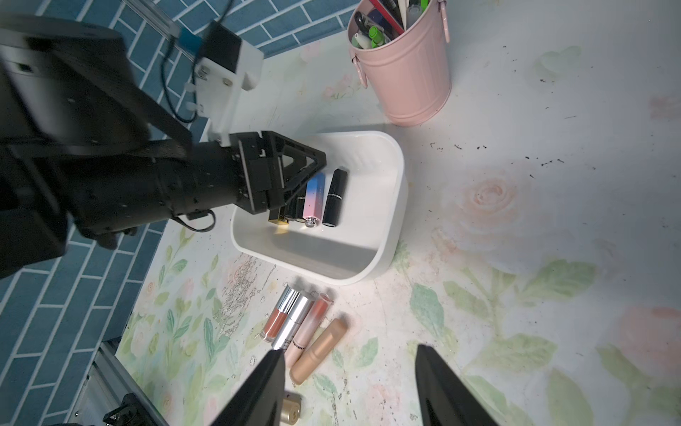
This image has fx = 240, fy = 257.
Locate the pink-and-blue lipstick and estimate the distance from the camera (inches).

<313, 200>, 14 inches

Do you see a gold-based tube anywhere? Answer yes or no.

Yes.

